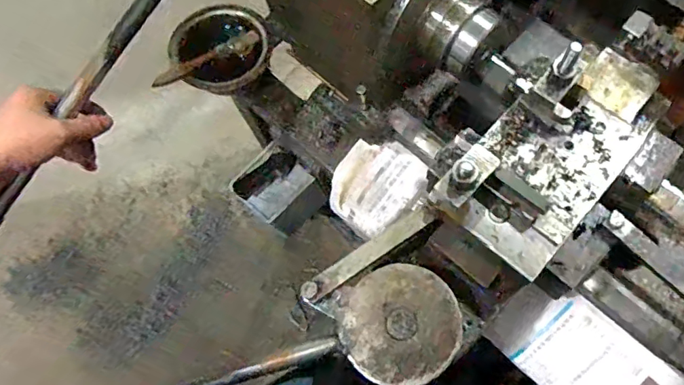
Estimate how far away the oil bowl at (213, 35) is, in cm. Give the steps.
Edges: (167, 50), (272, 50)
Real size parallel to the image plane ≈ 14.0 cm
Apparent size = 272 − 167 = 105 px
Focal length ≈ 490 px
Depth = focal length × real size ÷ apparent size = 490 × 14.0 ÷ 105 = 65.3 cm
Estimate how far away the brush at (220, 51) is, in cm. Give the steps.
Edges: (153, 88), (259, 35)
Real size parallel to the image plane ≈ 15.6 cm
Apparent size = √((259 − 153)² + (88 − 35)²) = 119 px
Depth = focal length × real size ÷ apparent size = 490 × 15.6 ÷ 119 = 64.2 cm
